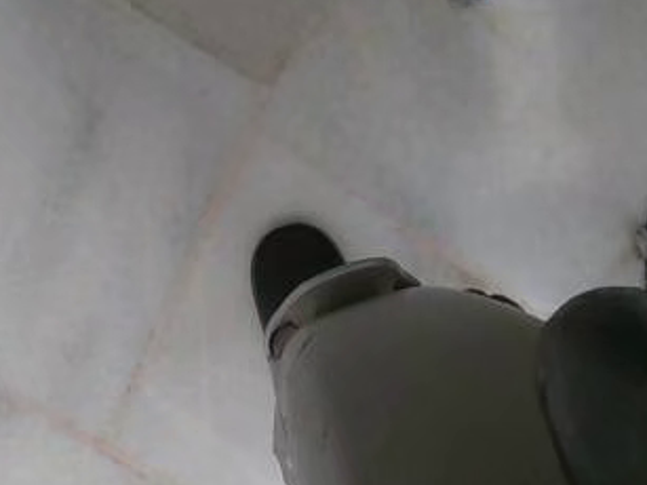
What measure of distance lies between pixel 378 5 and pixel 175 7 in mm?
136

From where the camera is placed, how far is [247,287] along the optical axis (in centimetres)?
59.1

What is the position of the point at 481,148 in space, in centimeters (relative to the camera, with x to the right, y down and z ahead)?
(10.5, -6.2, 60.1)

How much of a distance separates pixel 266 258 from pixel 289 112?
10.0 cm

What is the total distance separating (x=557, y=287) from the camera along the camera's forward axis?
0.61m

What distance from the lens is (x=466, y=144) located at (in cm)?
60.0

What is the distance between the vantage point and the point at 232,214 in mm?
588

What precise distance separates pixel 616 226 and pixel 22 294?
0.41m

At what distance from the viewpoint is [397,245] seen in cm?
59.9

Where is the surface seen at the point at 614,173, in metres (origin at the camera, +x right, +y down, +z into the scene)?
(0.194, -0.045, 0.610)

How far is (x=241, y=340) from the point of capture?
0.59 meters

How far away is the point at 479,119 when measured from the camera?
1.970ft

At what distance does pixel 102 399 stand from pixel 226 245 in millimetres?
141

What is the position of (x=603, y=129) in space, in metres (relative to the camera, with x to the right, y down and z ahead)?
(0.186, -0.074, 0.608)

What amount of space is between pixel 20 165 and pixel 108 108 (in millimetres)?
73

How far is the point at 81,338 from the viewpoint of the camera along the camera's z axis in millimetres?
583

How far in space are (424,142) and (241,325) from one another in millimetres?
177

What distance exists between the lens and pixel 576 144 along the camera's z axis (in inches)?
23.90
